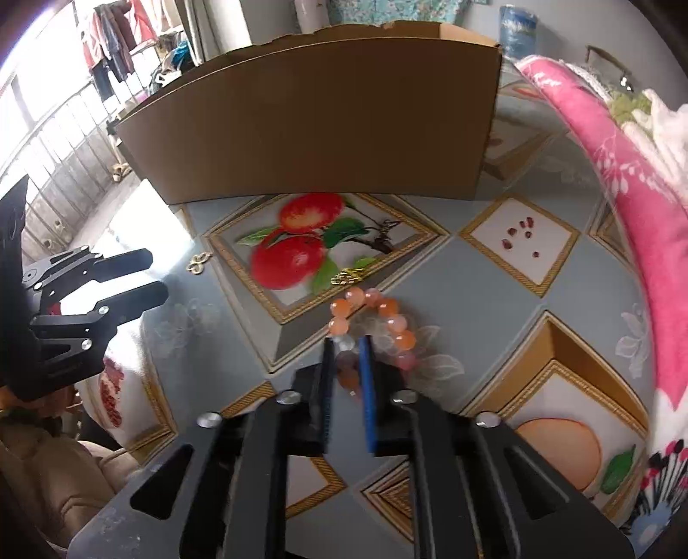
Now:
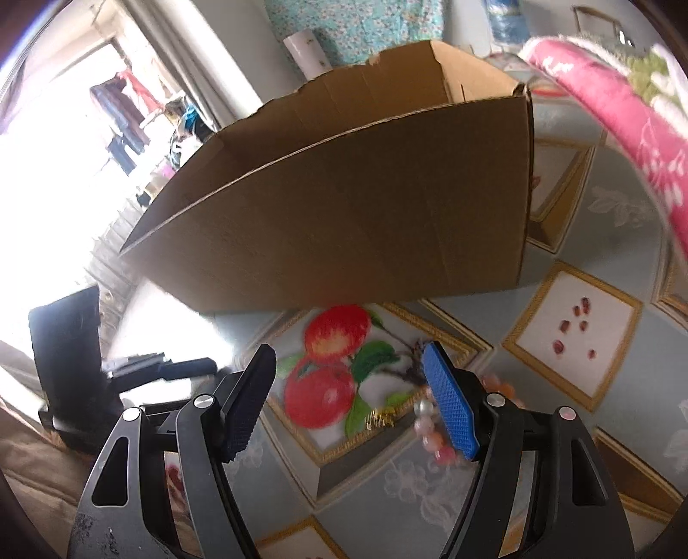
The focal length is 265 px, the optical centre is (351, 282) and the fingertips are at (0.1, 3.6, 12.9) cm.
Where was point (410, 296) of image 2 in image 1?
[381, 191]
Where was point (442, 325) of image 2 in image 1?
[408, 213]
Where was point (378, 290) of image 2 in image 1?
[353, 183]
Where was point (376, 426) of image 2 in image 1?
[344, 282]
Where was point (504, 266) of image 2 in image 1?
[464, 182]
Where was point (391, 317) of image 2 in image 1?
[363, 202]
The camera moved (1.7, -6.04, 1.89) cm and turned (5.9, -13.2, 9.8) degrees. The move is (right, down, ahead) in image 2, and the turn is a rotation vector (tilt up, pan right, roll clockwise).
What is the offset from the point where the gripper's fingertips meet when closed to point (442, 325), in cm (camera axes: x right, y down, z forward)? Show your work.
Same point in image 1: (408, 213)
Lens distortion: small
With the camera's turn undone = (408, 213) rotated by (-5.9, 13.2, -9.8) degrees = (463, 223)
Disparity in y = 223 - 325 = -102 px
Pixels from centre = 223 - 282 = -59 px
Depth = (focal length · move down - pixels from centre · move ahead) / disparity = (265 · (-6.04) - (-59) · 1.89) / (-102) = (-1600.6 - (-111.51)) / (-102) = -1489.09 / (-102) = 14.6 cm
Right of the camera ≈ 5.3 cm
Down from the camera ≈ 2.5 cm
Offset = (right, down, depth) - fingertips = (5.3, 2.5, 14.6) - (0.1, 3.6, 12.9) = (5.2, -1.1, 1.7) cm
Between the fingers? no
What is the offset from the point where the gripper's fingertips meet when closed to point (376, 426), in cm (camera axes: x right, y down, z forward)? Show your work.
Same point in image 1: (344, 282)
Lens distortion: too large to triangulate
Depth by eye ≈ 12.1 cm
Right of the camera ≈ 1.3 cm
Down from the camera ≈ 7.4 cm
Offset = (right, down, depth) - fingertips = (1.3, 7.4, 12.1) - (0.1, 3.6, 12.9) = (1.2, 3.8, -0.8) cm
Between the fingers? no
